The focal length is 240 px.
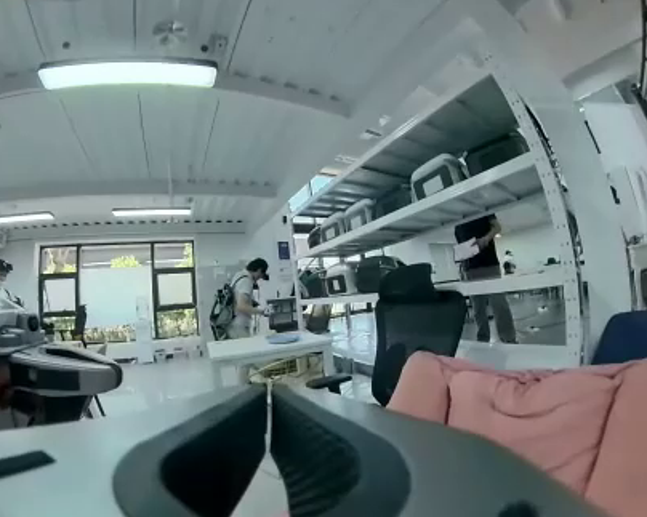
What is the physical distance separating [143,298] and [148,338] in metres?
0.82

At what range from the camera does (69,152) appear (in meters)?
1.62

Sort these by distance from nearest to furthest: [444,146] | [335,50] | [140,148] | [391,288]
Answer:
[391,288] → [444,146] → [335,50] → [140,148]

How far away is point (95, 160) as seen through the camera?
1.94 m

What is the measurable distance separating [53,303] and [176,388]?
3489 mm

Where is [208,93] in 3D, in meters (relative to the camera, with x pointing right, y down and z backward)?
(-0.944, -1.485, -1.727)

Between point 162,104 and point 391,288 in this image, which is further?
point 162,104

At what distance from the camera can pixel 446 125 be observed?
1195 millimetres

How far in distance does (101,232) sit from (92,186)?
1977 mm

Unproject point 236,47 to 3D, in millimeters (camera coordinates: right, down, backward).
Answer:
(-567, -1597, -1381)

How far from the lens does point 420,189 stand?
4.278 ft

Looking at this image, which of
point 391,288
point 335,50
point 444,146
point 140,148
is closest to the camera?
point 391,288

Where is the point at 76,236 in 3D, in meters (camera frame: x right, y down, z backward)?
(-4.874, -0.501, -3.240)

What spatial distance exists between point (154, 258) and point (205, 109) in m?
3.69

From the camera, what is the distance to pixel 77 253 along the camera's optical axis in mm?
3308

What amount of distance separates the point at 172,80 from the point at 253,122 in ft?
3.89

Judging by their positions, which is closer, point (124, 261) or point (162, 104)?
point (162, 104)

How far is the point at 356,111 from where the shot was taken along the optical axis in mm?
2203

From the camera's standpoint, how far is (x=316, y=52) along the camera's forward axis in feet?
5.29

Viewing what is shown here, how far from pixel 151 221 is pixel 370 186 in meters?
4.54

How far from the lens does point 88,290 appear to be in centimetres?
336.1

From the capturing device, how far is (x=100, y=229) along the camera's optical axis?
11.630 ft

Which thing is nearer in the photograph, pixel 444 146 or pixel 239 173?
pixel 444 146
